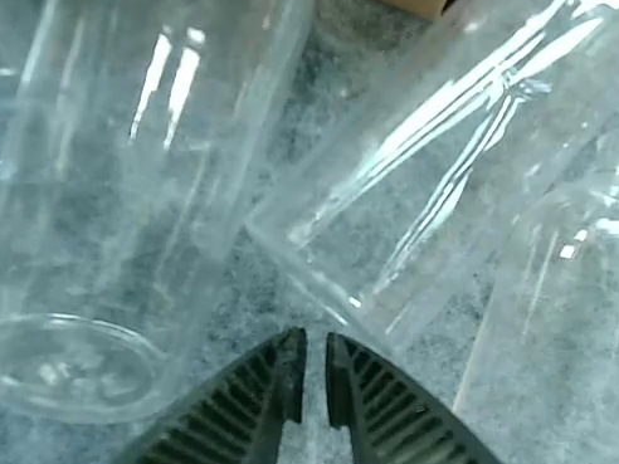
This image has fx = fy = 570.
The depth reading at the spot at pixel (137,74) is 5.5 in.
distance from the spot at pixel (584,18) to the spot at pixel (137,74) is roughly 4.5 in
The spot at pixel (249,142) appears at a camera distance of 5.4 in.
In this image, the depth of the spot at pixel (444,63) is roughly 5.6 in.
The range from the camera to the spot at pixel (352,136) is 5.5 in.
